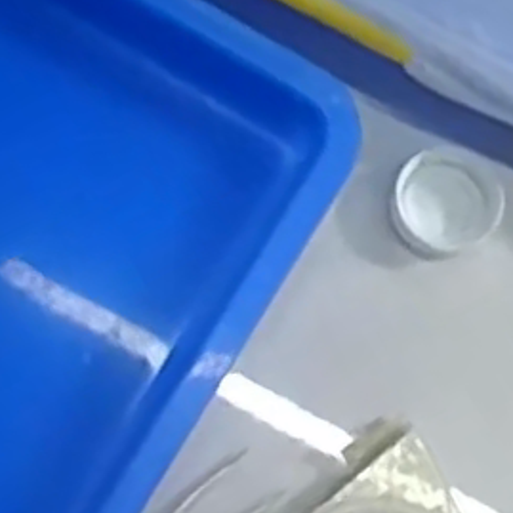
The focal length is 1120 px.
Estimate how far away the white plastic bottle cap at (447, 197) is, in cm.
32.1
